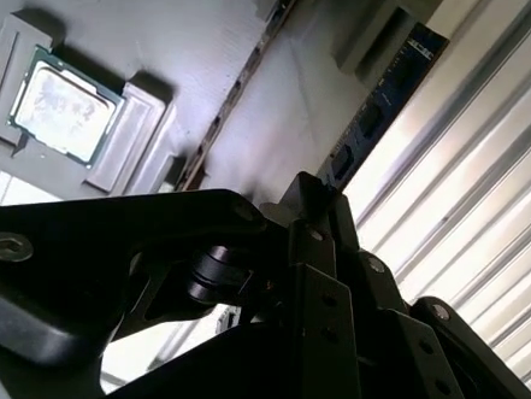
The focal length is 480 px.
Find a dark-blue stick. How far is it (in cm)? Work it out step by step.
Pixel: (383, 101)
Edges: (328, 183), (433, 31)
Apparent size = sqrt((433 - 328)**2 + (183 - 31)**2) = 185 px
True size ~ 5.2 cm
Depth = focal length * true size / apparent size = 480 * 5.2 / 185 = 13.5 cm
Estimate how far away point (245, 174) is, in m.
0.217
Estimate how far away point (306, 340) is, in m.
0.077
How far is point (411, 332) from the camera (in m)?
0.094
